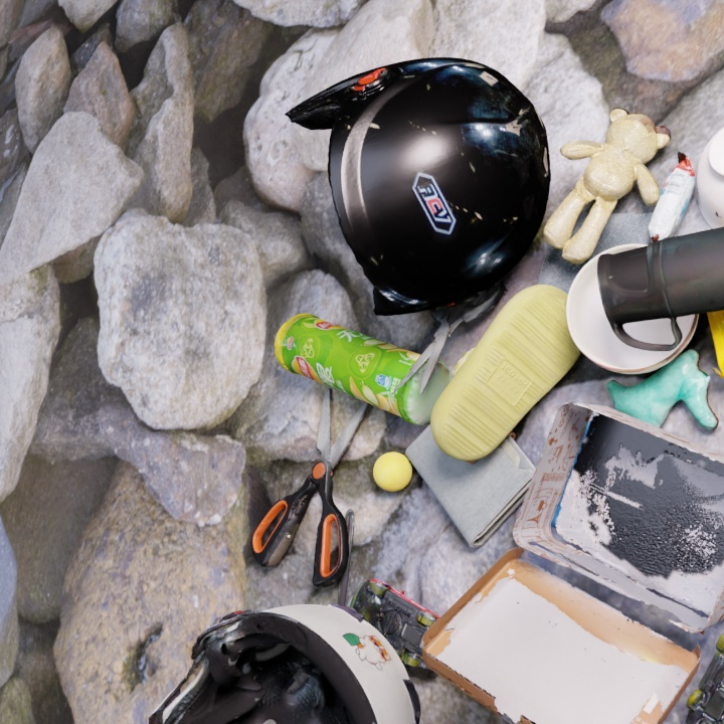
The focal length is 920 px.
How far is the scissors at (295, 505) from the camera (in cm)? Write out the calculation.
Opposite edges: (331, 389), (256, 561)
Real size across the line of sight ≈ 20.6 cm
Apparent size = √((331 − 256)² + (561 − 389)²) = 188 px
Depth = focal length × real size / apparent size = 920 × 20.6 / 188 = 100.8 cm
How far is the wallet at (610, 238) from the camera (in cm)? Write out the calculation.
Opposite edges: (538, 275), (648, 225)
Real size across the line of sight ≈ 11.7 cm
Apparent size = √((648 − 538)² + (275 − 225)²) = 121 px
Depth = focal length × real size / apparent size = 920 × 11.7 / 121 = 89.0 cm
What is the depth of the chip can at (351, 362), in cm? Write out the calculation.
Opposite edges: (277, 330), (437, 398)
Real size across the line of sight ≈ 18.8 cm
Apparent size = √((437 − 277)² + (398 − 330)²) = 174 px
Depth = focal length × real size / apparent size = 920 × 18.8 / 174 = 99.4 cm
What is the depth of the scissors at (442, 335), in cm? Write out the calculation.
Opposite edges: (483, 292), (397, 392)
Real size across the line of sight ≈ 13.3 cm
Apparent size = √((483 − 397)² + (392 − 292)²) = 132 px
Depth = focal length × real size / apparent size = 920 × 13.3 / 132 = 92.7 cm
